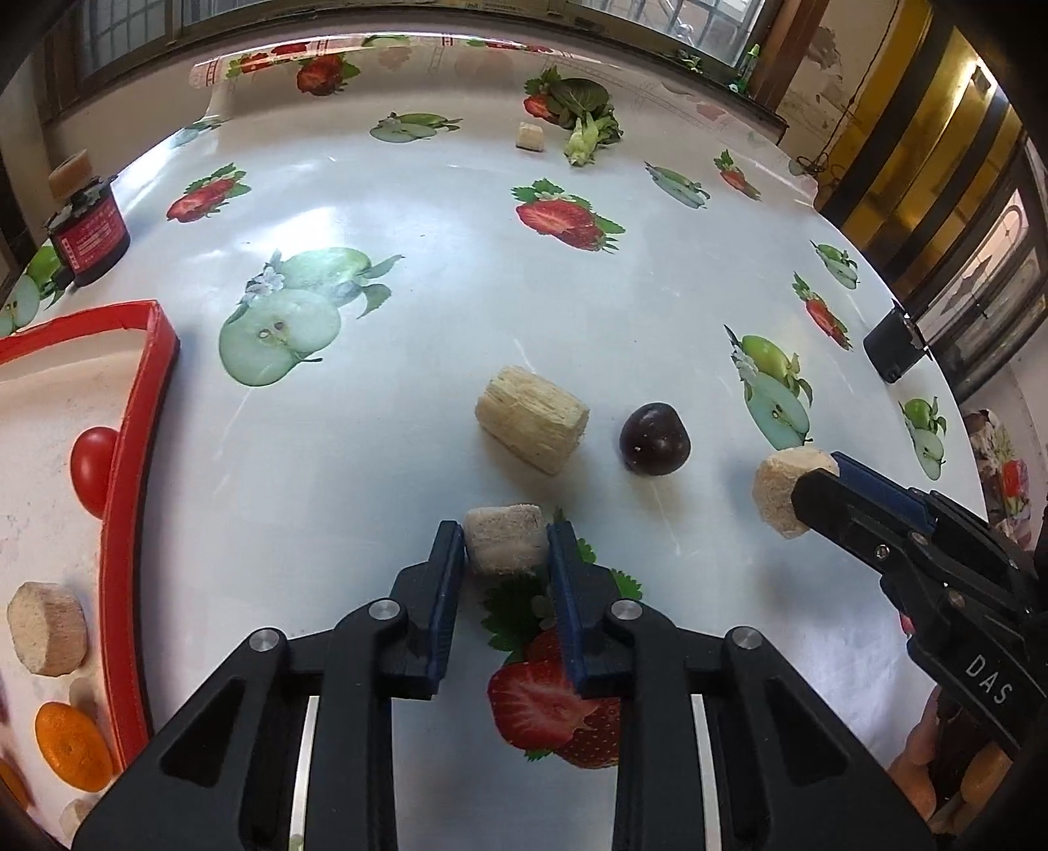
Moving straight from the camera at a steady speed, which of the leafy green vegetable at (587, 125) or the small beige sugarcane chunk at (506, 547) would be reached later?
Answer: the leafy green vegetable
Sorting the leafy green vegetable at (587, 125) and the dark plum at (655, 437) by pixel row counted from the top, largest first, which ends up first in the list: the leafy green vegetable at (587, 125) or the dark plum at (655, 437)?
Answer: the dark plum
